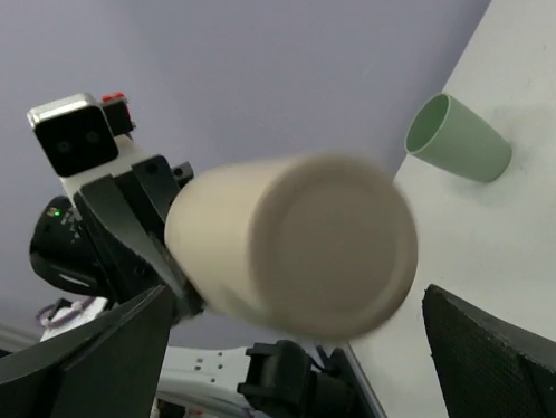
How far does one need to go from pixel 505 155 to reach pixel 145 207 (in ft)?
1.349

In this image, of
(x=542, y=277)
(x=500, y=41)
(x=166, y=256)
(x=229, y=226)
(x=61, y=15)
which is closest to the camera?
(x=229, y=226)

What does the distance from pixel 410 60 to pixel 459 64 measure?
84mm

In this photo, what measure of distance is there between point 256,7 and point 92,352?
707 millimetres

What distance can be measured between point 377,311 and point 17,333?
2.779ft

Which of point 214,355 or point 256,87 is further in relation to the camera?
point 256,87

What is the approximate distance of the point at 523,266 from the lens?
41.1 cm

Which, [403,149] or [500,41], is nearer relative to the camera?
[500,41]

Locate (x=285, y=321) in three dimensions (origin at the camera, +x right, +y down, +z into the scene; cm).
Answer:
(0.2, 3.1, 12.0)

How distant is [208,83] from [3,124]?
1.056ft

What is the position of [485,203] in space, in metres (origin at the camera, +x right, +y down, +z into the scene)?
(0.243, -0.006, 0.503)

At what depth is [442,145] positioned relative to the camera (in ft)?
1.553

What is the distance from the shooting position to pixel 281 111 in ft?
2.472

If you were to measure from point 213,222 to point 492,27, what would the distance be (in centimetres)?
68.2

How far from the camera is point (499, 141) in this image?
0.491 metres

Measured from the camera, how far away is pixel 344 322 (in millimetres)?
122

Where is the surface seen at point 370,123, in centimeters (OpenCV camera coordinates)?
(16.3, -15.0, 77.8)

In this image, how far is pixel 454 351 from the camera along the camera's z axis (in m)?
0.114

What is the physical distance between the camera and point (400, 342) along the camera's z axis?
0.542 m

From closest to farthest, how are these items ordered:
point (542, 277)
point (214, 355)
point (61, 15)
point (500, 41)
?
point (542, 277) < point (214, 355) < point (500, 41) < point (61, 15)

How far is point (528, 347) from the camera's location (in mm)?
85

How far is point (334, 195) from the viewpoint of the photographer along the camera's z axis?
0.406 ft

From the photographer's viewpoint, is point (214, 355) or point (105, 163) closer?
point (105, 163)
